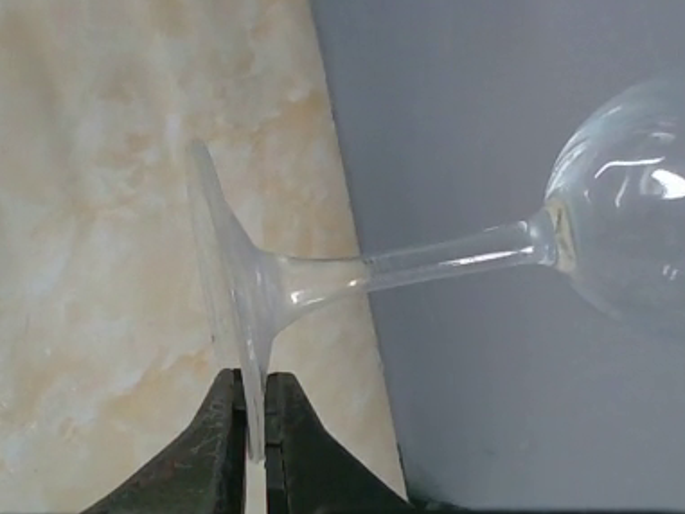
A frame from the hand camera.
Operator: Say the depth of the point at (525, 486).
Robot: 47.5 cm
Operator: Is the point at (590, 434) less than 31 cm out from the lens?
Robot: No
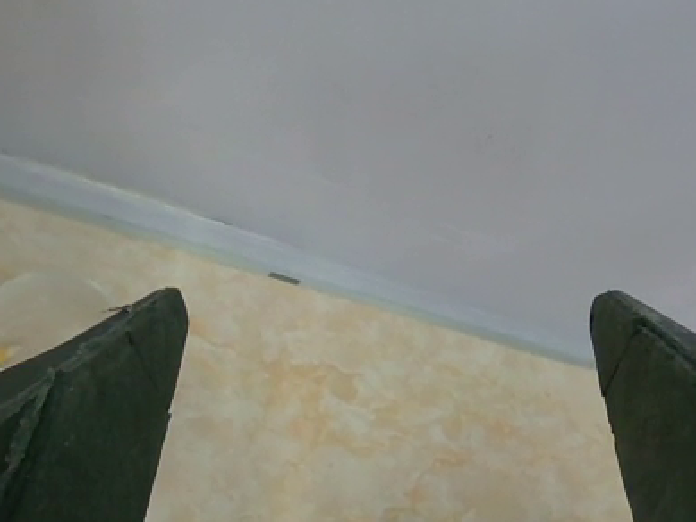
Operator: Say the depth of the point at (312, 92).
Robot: 47.7 cm
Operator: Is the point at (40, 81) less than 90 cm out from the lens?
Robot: Yes
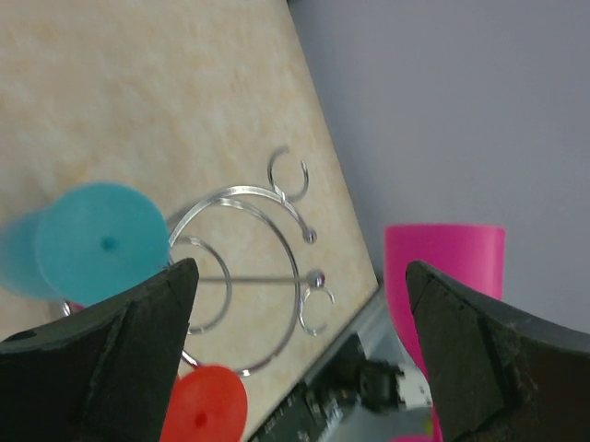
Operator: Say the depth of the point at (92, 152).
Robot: 43.7 cm
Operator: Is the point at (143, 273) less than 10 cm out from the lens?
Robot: No
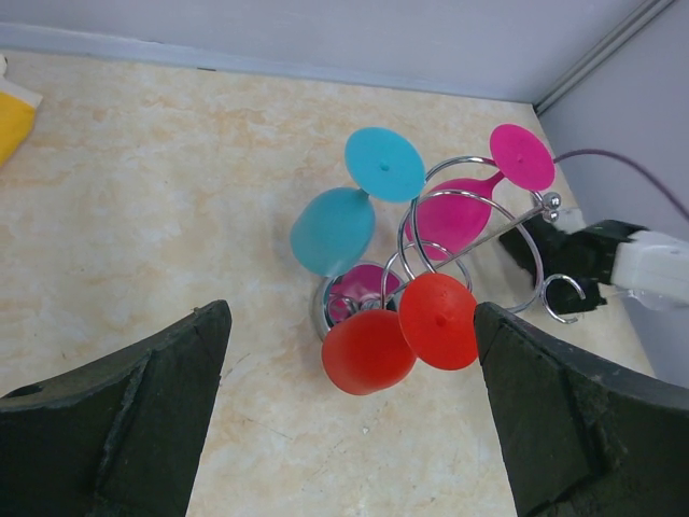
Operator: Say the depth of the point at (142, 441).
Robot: 9.0 cm
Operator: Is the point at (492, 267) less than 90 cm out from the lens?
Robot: Yes
